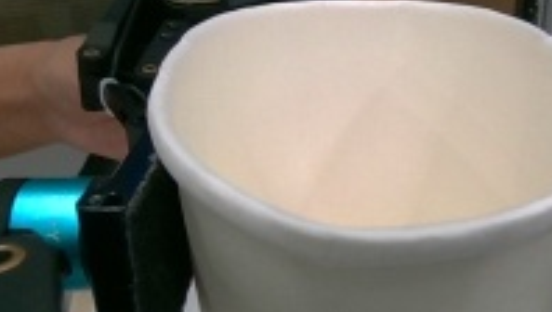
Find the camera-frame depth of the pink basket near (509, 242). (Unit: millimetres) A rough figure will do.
I'd need a view that shows the pink basket, and this one doesn't.
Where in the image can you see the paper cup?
(383, 260)
